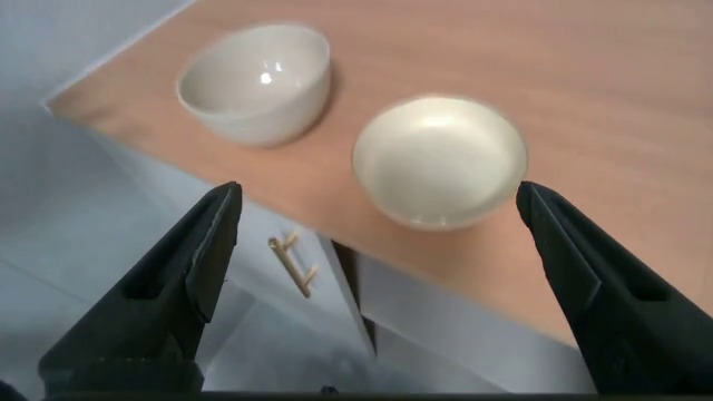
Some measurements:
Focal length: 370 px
What depth does the camera see the spot at pixel (x=41, y=345) at? Roughly is fine.
60cm
Guess how far the spot at pixel (x=186, y=188) is from the lens. Roughly is fine.
50cm
Tell me the distance from the camera to the spot at pixel (x=391, y=193). Roughly is fine.
31cm
From where the camera stands, is the spot at pixel (x=399, y=40) or the spot at pixel (x=588, y=142) closer?
The spot at pixel (x=588, y=142)
How far is the spot at pixel (x=535, y=134) from me, looking through this camera? Roughly is fine.
34cm
how far apart the spot at pixel (x=41, y=345) and the spot at pixel (x=588, y=142)
Roughly is fine.
83cm
Taking 70cm as the threshold, is the spot at pixel (x=529, y=114) beyond it from the camera? Write 1 for yes and 0 for no.
0
